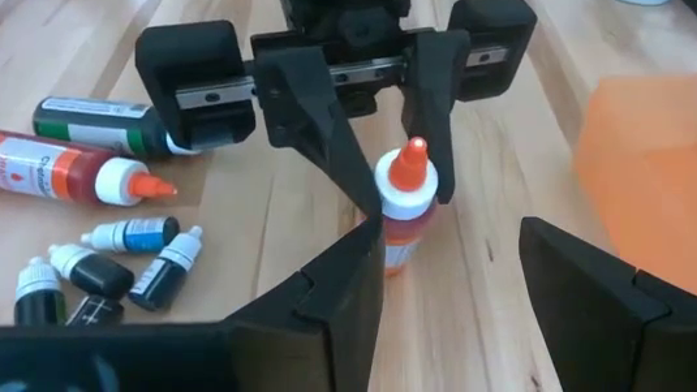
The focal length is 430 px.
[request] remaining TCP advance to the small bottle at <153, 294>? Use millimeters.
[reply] 79 mm
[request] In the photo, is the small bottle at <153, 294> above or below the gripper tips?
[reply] below
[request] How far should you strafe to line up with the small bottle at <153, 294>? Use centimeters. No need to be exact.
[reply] left by 14 cm
